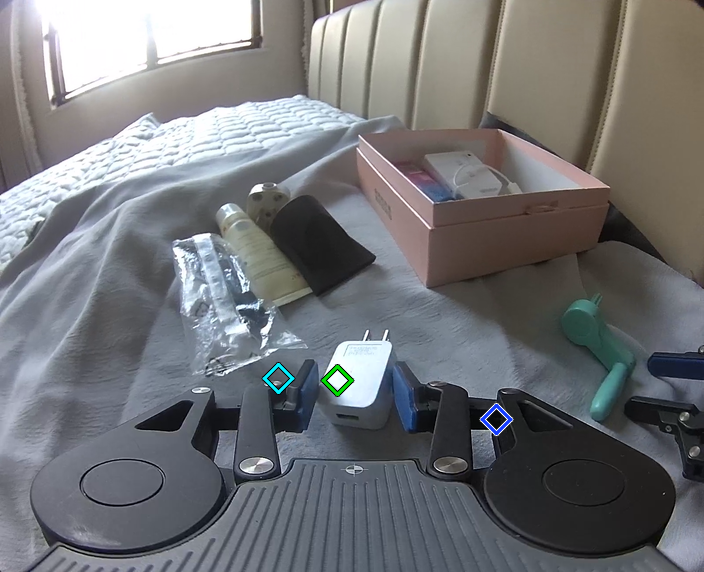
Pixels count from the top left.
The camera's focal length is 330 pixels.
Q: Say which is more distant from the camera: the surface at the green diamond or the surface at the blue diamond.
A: The surface at the green diamond.
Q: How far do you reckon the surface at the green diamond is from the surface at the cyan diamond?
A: Roughly 4.9 centimeters.
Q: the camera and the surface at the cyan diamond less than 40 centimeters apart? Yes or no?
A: Yes
